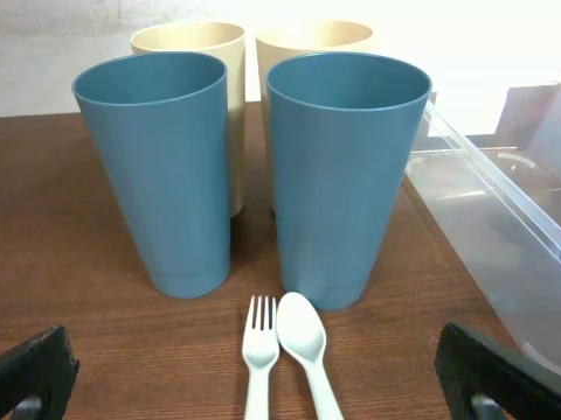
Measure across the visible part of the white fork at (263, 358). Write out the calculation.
Physical size ≈ 2.3 cm
Endpoints: (243, 358), (277, 358)
Apparent size = 277 - 243 = 34 px
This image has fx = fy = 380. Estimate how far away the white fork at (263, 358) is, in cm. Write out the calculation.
Depth = focal length · physical size / apparent size = 380 · 2.3 / 34 = 25.7 cm
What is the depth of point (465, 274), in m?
0.31
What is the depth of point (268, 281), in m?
0.31
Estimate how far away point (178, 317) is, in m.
0.29
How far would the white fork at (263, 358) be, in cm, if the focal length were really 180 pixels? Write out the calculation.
Depth = focal length · physical size / apparent size = 180 · 2.3 / 34 = 12.2 cm
